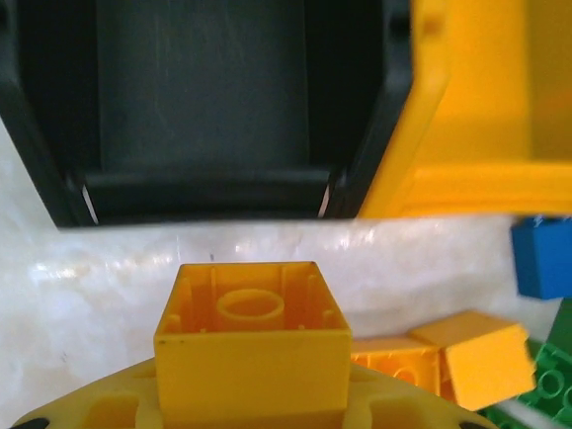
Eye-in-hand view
1. If I poke the blue lego near [542, 257] on its left side, will it slide toward the centre of the photo?
no
2. Is the blue lego near [542, 257] inside a full-height crop that spans from the image's left edge to the gripper?
no
